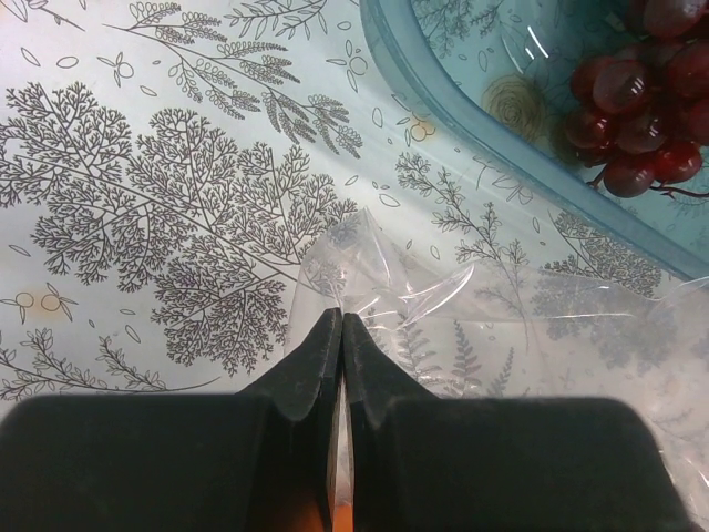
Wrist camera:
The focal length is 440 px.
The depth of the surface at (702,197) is 26.9 centimeters.
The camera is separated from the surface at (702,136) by 16.7 centimeters.
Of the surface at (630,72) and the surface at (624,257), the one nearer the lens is the surface at (630,72).
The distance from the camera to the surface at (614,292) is 26.2 centimeters.
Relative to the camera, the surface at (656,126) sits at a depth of 17.7 centimeters.
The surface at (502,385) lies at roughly 24.7 centimeters from the camera.
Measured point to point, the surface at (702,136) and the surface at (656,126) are 1.6 centimeters apart.
